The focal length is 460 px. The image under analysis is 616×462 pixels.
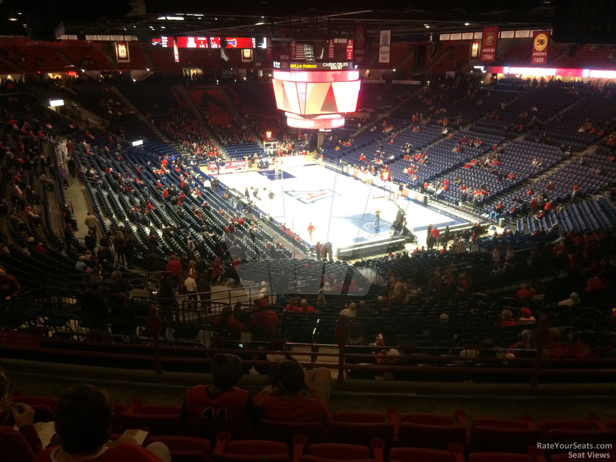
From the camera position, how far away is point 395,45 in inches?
1722

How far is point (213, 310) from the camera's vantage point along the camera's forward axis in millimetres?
10680

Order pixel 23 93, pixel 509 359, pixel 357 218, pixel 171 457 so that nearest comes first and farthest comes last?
pixel 171 457 < pixel 509 359 < pixel 357 218 < pixel 23 93

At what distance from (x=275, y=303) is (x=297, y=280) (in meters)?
2.35

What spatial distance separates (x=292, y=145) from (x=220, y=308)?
3141cm

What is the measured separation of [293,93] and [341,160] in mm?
21444

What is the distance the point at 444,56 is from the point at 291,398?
138ft

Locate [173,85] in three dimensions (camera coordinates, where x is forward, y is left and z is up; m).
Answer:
(44.03, 12.80, 13.90)

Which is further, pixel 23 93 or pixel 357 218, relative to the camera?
pixel 23 93

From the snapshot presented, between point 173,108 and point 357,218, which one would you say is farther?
point 173,108

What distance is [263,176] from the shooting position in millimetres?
33719

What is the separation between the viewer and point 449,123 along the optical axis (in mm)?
34094

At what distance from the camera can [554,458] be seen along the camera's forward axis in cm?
321

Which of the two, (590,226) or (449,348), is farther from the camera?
(590,226)

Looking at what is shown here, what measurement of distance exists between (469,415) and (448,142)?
2956cm

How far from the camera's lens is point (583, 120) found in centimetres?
2662

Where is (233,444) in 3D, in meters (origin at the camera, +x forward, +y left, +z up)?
(3.27, 0.53, -1.51)

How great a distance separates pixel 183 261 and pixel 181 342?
7983 millimetres

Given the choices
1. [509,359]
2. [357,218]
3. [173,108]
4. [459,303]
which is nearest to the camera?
[509,359]

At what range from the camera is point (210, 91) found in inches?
1772

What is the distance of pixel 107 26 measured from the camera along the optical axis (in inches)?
811

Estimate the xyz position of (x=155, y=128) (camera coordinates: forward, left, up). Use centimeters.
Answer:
(3897, 1286, 863)

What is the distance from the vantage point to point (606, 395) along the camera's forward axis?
5.12 metres
